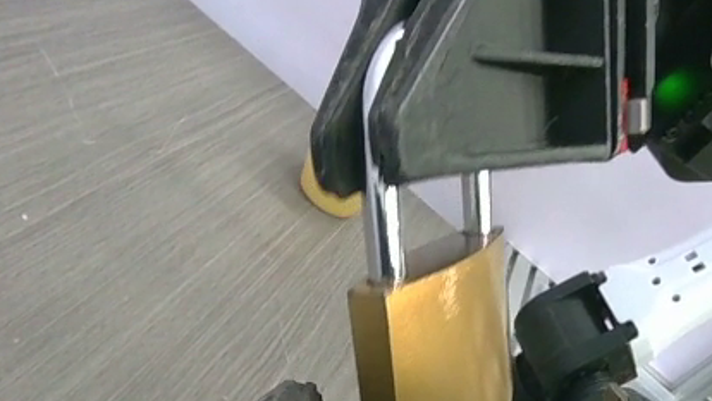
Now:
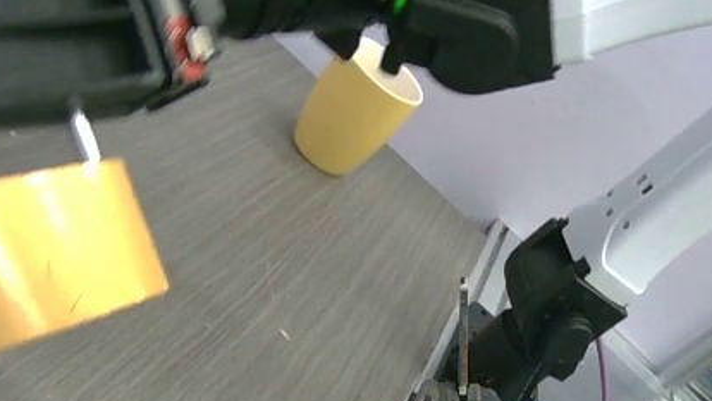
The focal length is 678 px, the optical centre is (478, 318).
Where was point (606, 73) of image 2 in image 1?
hidden
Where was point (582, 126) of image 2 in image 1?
hidden
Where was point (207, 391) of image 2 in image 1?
out of view
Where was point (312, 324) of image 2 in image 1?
[328, 382]
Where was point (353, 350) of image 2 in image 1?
out of view
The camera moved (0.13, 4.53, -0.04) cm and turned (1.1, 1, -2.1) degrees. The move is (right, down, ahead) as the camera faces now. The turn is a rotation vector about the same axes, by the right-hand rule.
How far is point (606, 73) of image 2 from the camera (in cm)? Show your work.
Match in image 1: hidden, so can't triangulate
Estimated depth ~ 69.9 cm
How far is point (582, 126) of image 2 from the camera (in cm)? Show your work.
Match in image 1: hidden, so can't triangulate
Estimated depth ~ 73.1 cm
